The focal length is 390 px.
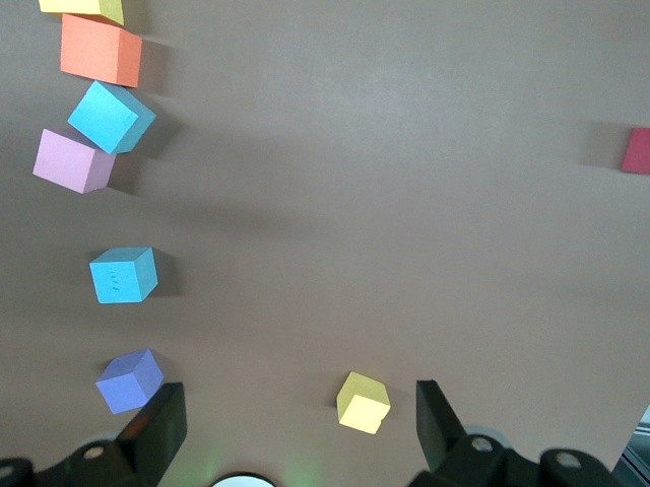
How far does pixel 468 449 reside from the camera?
0.102m

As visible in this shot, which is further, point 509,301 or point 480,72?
point 509,301

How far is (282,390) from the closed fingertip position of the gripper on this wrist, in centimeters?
52.5

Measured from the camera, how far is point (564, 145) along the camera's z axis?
21.54 inches

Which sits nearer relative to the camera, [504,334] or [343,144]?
[343,144]

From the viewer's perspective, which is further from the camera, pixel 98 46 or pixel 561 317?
pixel 561 317

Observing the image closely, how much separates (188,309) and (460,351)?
1.443 feet

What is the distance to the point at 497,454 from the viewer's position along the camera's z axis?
0.100 m

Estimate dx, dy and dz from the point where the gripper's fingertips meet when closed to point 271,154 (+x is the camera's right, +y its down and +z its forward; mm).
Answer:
(-65, -183, 372)

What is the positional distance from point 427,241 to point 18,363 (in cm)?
66.5

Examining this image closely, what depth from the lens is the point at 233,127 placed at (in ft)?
1.713

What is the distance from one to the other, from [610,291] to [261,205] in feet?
1.849

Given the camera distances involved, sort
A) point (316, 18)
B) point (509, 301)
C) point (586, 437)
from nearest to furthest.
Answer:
point (316, 18) < point (509, 301) < point (586, 437)

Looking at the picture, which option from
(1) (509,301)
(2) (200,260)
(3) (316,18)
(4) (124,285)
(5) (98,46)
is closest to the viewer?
(5) (98,46)

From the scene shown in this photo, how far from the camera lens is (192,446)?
0.680 m

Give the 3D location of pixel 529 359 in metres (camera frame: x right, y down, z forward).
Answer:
(0.339, 0.192, 0.653)

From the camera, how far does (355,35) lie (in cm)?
49.5

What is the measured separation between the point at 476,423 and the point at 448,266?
0.310 m

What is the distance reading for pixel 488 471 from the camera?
94 mm

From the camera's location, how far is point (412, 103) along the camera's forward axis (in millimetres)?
523

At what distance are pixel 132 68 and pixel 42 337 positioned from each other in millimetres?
434

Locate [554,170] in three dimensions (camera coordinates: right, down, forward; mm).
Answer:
(324, -106, 558)

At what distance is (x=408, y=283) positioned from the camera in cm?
60.2

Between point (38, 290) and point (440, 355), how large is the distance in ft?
2.069

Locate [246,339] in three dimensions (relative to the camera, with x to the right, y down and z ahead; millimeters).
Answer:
(-128, 149, 620)

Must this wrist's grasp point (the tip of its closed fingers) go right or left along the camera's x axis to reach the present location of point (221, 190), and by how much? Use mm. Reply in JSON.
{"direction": "left", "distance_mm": 136}

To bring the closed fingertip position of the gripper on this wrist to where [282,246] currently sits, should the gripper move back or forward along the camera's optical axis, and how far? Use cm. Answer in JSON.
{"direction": "forward", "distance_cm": 41.2}
